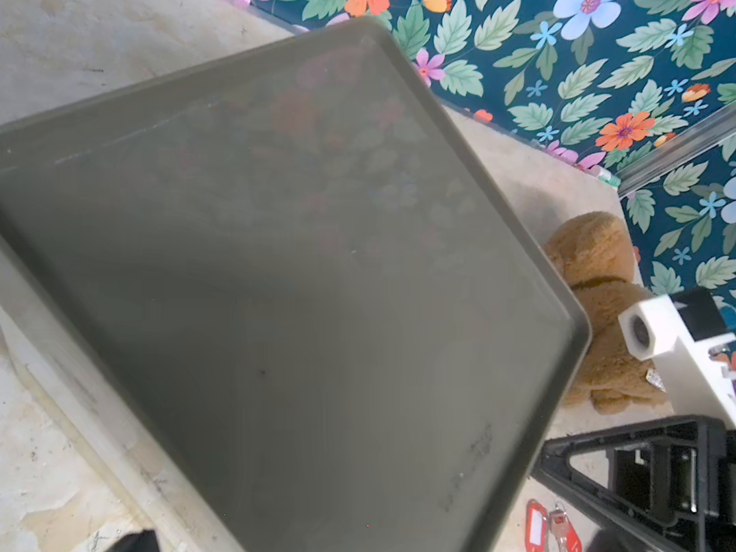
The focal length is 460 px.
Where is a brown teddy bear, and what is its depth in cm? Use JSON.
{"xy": [589, 248], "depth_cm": 52.6}
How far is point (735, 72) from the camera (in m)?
0.671
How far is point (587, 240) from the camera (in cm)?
53.3
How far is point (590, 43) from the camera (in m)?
0.608
